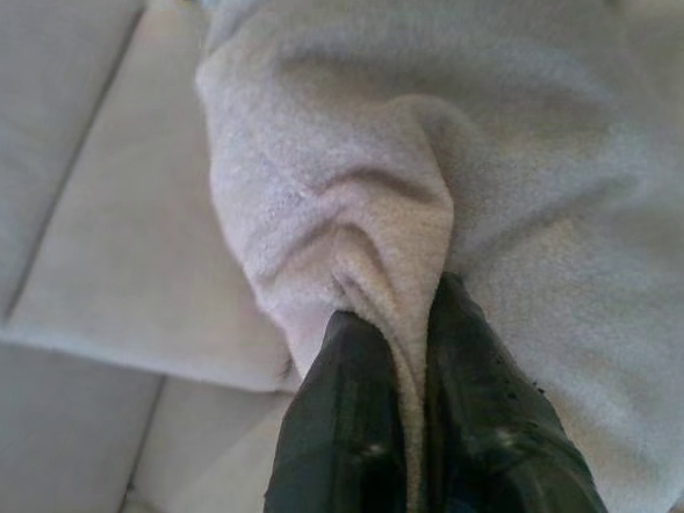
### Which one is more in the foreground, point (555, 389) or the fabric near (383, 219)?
fabric near (383, 219)

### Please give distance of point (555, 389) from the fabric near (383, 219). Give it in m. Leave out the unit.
0.059

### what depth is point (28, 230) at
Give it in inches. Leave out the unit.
23.1

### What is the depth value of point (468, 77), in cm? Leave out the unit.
9.6

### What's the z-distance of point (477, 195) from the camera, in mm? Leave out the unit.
94

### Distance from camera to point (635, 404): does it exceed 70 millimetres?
Yes.

